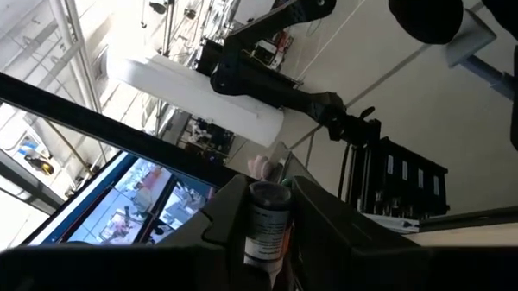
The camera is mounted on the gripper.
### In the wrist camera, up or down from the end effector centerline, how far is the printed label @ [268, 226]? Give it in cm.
Go 0.6 centimeters down.

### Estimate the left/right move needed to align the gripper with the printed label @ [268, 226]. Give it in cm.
Close to 0.2 centimeters to the left.

